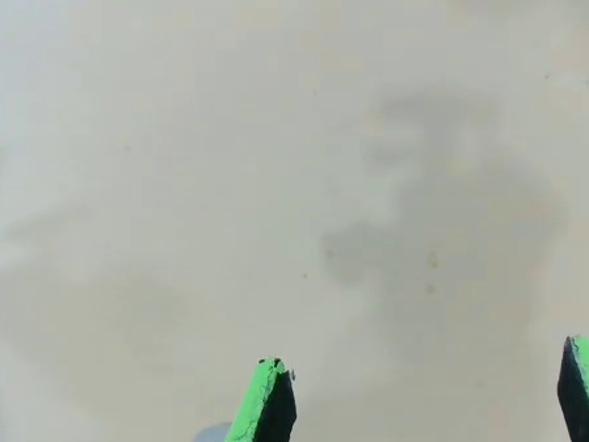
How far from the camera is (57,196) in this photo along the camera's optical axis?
0.432m

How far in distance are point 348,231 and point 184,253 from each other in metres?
0.140

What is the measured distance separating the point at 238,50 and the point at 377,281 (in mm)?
219

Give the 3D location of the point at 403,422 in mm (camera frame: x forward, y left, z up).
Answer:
(358, -87, -164)

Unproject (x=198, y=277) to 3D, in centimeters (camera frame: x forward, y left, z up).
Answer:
(39.6, 8.1, -4.7)

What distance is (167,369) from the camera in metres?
0.407

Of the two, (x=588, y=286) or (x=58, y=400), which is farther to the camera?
(x=58, y=400)

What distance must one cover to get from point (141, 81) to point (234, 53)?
91mm

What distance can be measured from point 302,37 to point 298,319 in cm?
22.6

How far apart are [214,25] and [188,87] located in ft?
0.190

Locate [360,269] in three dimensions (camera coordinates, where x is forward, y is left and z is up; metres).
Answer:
(0.363, -0.050, -0.037)

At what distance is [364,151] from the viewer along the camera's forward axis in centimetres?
35.9

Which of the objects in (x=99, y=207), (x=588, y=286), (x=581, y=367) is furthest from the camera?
(x=99, y=207)

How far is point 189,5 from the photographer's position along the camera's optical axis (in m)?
0.391

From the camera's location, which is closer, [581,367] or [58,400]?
[581,367]

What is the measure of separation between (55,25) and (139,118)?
162 mm

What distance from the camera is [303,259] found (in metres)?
0.374

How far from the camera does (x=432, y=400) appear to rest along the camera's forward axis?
352mm

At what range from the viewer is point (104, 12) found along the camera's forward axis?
1.358ft

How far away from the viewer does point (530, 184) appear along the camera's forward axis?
329mm

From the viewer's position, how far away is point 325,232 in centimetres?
36.9

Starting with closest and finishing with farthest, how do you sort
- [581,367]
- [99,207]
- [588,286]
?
[581,367]
[588,286]
[99,207]

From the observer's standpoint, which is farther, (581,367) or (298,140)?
(298,140)
